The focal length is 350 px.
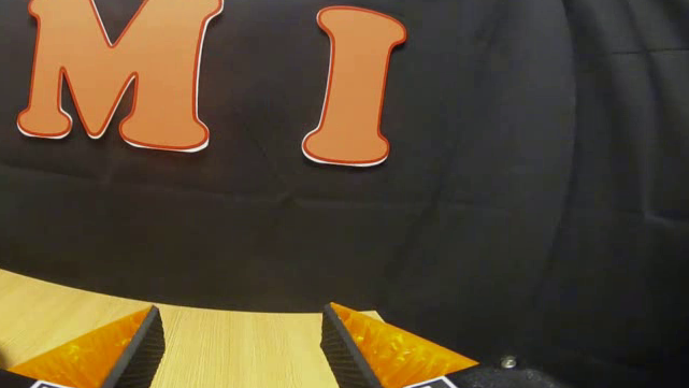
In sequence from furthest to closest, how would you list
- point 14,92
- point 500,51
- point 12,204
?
1. point 500,51
2. point 12,204
3. point 14,92

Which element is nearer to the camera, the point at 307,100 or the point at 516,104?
the point at 307,100

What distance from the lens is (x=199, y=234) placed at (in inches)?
21.69

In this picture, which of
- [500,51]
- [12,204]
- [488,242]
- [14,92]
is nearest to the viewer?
[14,92]

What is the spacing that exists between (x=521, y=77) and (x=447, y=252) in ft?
1.454

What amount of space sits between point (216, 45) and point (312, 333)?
1.994 ft

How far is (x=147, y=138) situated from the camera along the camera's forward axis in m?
0.464

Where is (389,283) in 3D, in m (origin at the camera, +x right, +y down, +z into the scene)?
(0.105, 0.212, 0.714)

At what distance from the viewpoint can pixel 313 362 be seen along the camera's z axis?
532mm

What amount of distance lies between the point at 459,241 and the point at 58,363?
2.364ft

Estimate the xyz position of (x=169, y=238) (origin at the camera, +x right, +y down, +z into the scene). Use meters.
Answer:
(-0.296, 0.094, 0.538)

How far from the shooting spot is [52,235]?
1.534ft

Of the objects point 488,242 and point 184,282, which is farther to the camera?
point 488,242

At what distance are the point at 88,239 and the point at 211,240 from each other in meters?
0.234

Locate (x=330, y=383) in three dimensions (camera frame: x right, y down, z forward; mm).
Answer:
(5, 343, 483)

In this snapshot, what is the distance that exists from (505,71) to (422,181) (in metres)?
0.322

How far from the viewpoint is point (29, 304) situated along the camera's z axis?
420 millimetres

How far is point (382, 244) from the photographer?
66.8cm

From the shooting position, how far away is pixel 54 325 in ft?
1.332

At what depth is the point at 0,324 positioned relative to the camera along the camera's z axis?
0.331 m

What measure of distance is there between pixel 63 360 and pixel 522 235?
0.854m

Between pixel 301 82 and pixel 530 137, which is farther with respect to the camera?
pixel 530 137

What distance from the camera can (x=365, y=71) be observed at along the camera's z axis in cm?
55.2
